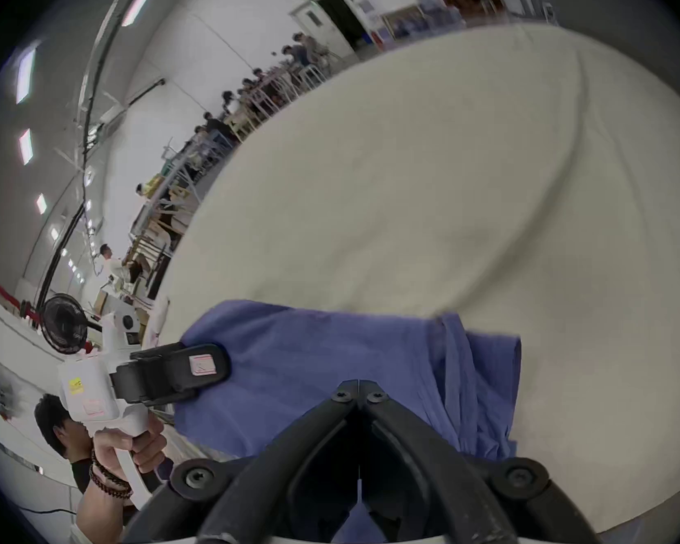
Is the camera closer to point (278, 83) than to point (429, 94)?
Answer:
no
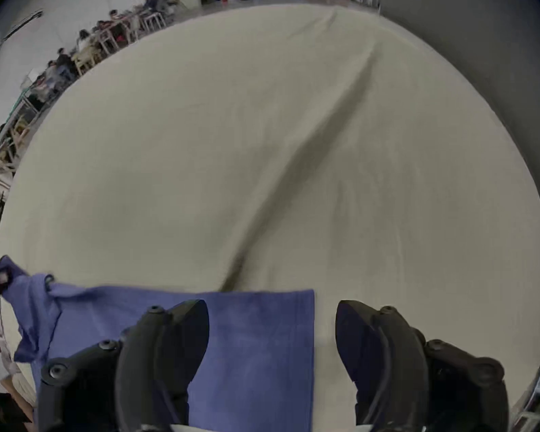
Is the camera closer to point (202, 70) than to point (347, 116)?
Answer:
no
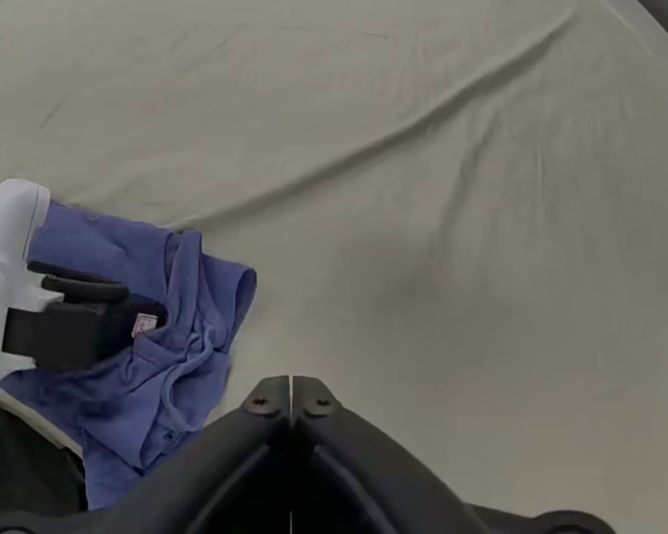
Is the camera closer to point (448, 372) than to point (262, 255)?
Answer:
yes
